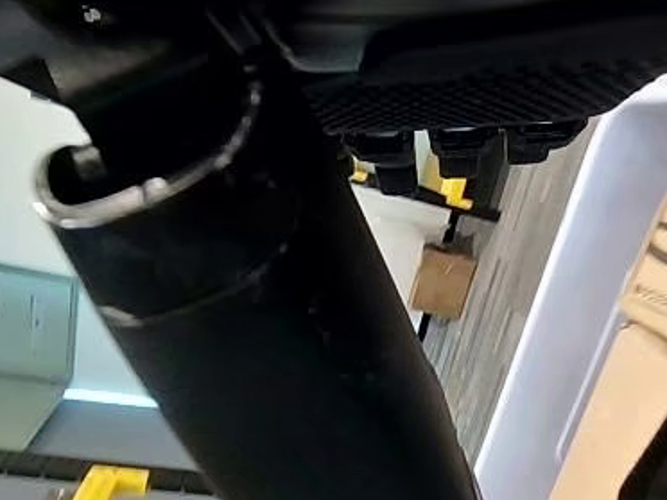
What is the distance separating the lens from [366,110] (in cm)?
7.0

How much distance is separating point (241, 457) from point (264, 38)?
0.144ft

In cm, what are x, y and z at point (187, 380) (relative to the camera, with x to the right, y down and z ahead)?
(-1.5, 1.4, 5.8)

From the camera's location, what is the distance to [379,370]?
0.200 ft

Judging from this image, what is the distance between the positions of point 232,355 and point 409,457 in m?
0.025

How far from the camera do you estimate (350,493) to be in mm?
63

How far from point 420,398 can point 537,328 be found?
514mm

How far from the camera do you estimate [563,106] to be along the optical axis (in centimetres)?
6.8

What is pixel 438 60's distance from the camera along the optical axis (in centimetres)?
5.6

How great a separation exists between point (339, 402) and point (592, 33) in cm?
4.5

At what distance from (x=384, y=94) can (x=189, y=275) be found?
0.099 ft

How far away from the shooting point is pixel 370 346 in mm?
61

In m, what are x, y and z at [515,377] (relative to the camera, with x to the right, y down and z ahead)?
(0.191, 0.133, 0.545)

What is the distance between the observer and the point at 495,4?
0.165 ft

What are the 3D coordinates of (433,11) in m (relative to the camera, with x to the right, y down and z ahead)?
(0.009, -0.021, 0.051)

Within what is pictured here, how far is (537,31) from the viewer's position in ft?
0.171

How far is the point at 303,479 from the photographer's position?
62 millimetres

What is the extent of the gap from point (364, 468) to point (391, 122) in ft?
0.148
